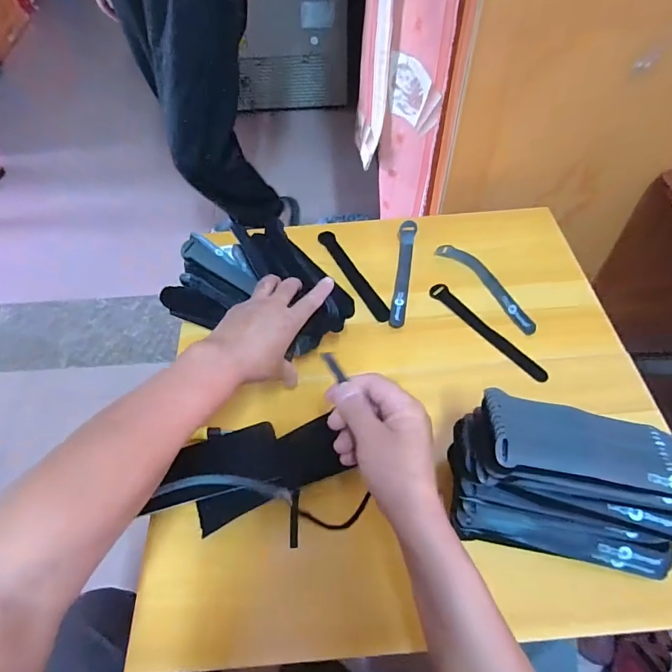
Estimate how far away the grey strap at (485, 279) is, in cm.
63.5
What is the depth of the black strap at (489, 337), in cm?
60.2
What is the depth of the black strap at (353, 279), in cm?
66.9
